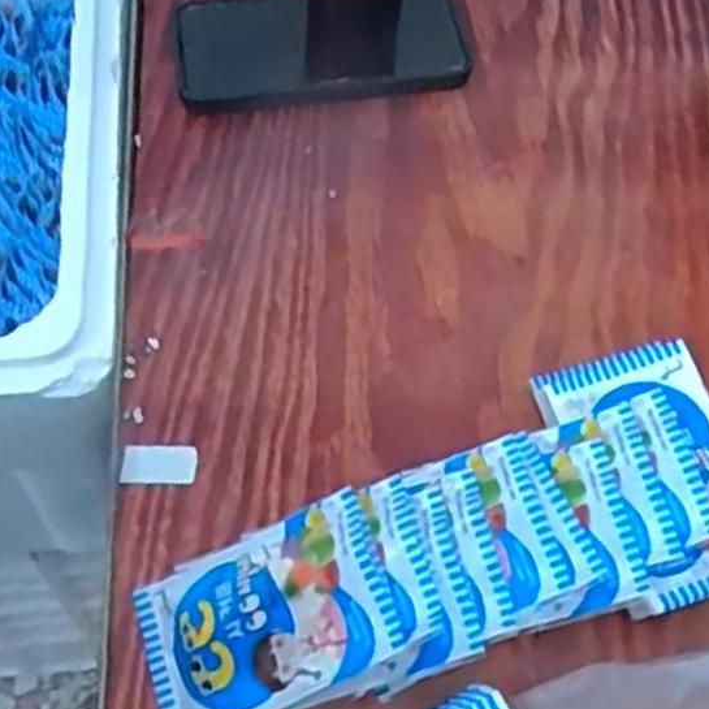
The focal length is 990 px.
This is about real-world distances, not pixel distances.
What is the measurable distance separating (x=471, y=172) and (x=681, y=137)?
12.4 cm

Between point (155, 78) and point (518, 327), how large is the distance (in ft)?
0.834

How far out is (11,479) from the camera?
0.520m

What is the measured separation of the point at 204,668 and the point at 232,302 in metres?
0.173

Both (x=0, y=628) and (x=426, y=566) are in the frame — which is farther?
(x=0, y=628)

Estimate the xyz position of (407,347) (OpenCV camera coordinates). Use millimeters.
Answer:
(26, -4, 486)

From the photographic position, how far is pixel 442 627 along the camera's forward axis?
38.4 cm

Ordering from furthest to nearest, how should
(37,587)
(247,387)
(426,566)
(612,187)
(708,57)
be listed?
(37,587) → (708,57) → (612,187) → (247,387) → (426,566)

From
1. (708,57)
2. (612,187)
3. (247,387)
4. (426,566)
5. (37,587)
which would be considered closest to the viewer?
(426,566)

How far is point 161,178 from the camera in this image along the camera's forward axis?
53.7cm

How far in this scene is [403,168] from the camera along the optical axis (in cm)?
53.4

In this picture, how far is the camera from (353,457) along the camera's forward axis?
0.455 meters

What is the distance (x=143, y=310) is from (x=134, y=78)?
0.506 ft

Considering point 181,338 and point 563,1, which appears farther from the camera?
point 563,1

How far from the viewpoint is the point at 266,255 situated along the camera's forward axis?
50.6 cm

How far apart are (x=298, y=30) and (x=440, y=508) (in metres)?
0.307

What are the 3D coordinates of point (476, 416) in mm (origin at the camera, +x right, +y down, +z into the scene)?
(57, 29, 471)

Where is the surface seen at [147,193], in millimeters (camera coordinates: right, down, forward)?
(-112, -88, 532)

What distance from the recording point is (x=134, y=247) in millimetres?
504

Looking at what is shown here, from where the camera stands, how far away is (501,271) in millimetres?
505

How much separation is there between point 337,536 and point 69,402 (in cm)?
14.9

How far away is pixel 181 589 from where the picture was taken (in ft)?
1.380

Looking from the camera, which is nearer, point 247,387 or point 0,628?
point 247,387
